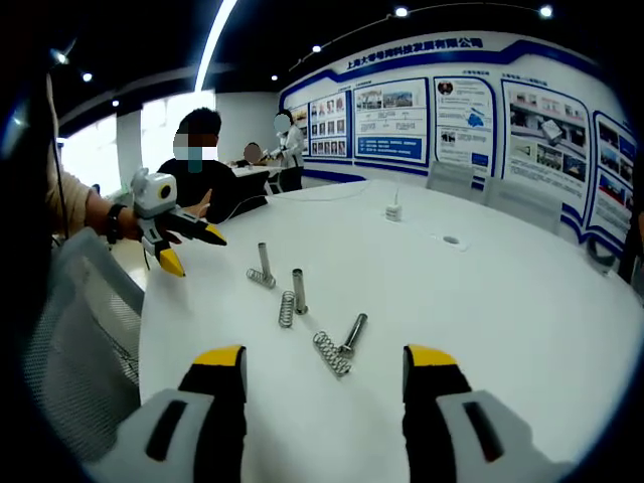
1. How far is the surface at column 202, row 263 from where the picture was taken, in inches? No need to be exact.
14 in.
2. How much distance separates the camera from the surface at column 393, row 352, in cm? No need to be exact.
19 cm.
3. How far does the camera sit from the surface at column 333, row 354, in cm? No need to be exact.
19 cm.
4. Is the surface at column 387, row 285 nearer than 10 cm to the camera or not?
No.
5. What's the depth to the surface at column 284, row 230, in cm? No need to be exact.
49 cm.
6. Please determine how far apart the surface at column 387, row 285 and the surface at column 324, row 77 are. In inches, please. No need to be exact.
148 in.
